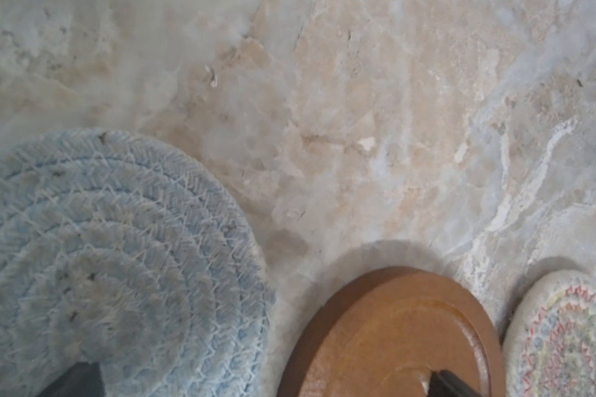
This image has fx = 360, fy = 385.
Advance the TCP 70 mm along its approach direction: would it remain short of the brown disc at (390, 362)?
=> no
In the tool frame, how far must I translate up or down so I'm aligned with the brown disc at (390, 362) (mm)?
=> down: 35
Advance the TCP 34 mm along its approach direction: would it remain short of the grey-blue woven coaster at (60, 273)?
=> no
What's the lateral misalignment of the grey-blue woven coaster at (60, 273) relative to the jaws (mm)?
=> left: 54
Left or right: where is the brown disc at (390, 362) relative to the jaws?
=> right
